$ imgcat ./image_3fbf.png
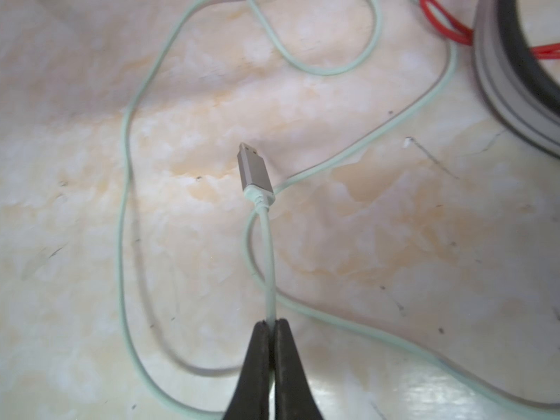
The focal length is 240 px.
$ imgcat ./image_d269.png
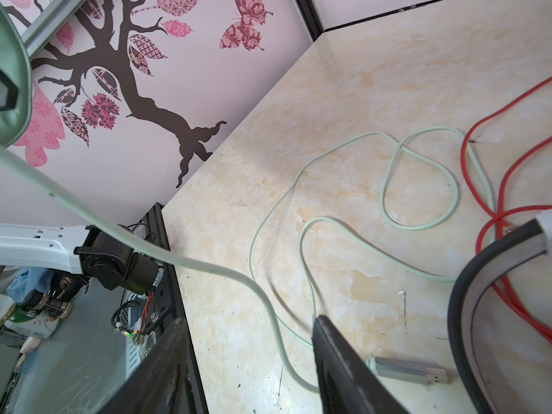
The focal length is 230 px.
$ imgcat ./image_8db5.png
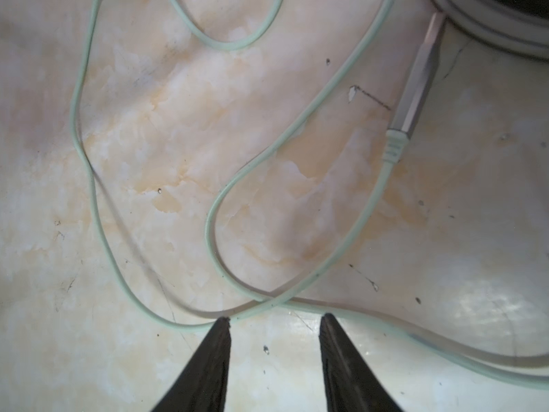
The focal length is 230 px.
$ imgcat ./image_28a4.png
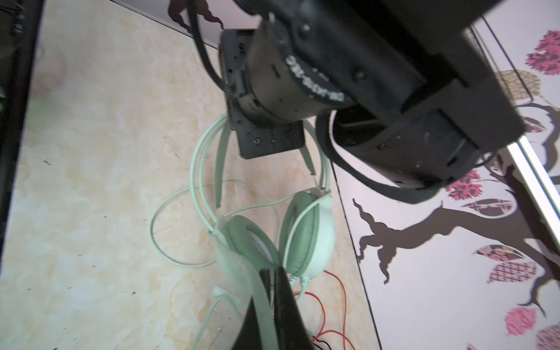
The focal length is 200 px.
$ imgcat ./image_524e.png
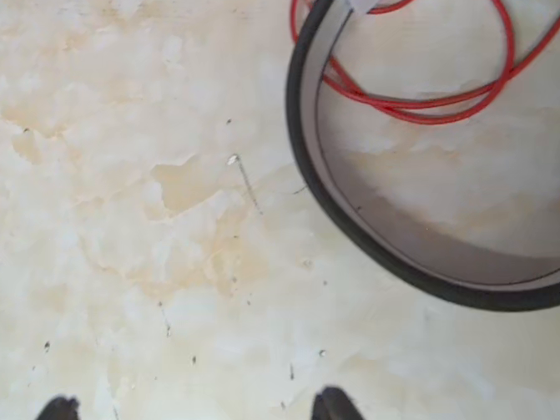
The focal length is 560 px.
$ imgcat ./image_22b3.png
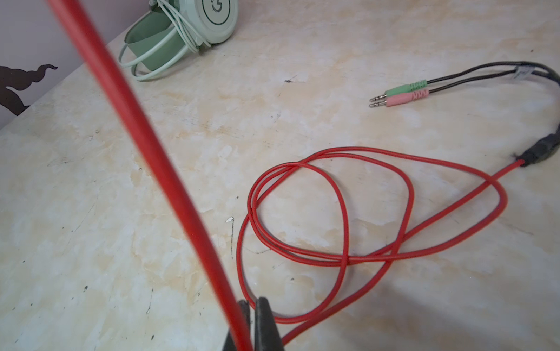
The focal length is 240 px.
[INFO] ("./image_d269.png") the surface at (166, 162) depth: 0.679 m
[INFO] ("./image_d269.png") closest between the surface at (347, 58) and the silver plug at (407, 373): the silver plug at (407, 373)
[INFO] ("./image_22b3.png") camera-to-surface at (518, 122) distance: 0.205 m
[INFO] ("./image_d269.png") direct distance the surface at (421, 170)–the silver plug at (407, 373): 0.198 m
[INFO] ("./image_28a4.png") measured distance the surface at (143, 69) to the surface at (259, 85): 0.386 m
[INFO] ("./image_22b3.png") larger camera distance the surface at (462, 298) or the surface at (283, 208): the surface at (283, 208)
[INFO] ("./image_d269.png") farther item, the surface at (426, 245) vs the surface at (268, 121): the surface at (268, 121)
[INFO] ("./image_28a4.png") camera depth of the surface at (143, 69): 0.379 m
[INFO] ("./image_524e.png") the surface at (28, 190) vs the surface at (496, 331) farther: the surface at (28, 190)
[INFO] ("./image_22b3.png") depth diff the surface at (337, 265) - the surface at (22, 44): -0.285 m
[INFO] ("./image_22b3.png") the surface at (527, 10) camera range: 0.274 m
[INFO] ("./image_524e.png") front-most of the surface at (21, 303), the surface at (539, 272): the surface at (539, 272)
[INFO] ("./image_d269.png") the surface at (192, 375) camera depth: 0.302 m
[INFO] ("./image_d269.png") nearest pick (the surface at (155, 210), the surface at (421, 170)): the surface at (421, 170)
